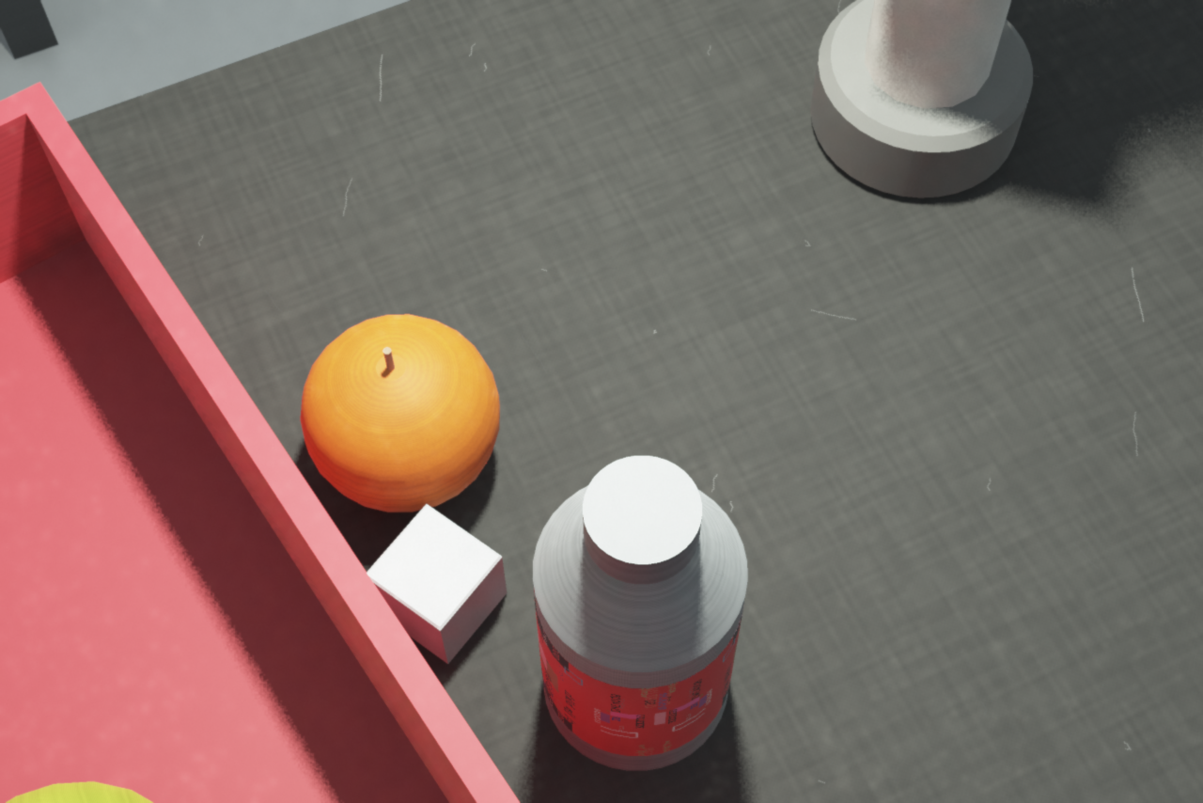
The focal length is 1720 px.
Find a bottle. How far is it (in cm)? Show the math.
Position in the image: (638, 614)
Opposite edges: (536, 613), (742, 613)
Apparent span = 742 - 536 = 206 px
Actual span ~ 5.5 cm
Depth = focal length * actual span / apparent span = 1720 * 5.5 / 206 = 45.9 cm
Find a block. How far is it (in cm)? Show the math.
Position in the image: (439, 582)
Opposite edges: (392, 544), (484, 620)
Apparent span = sqrt((484 - 392)**2 + (620 - 544)**2) = 119 px
Actual span ~ 3.9 cm
Depth = focal length * actual span / apparent span = 1720 * 3.9 / 119 = 56.4 cm
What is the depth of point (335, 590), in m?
0.482
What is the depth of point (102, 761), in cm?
52.6
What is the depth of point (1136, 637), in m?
0.547
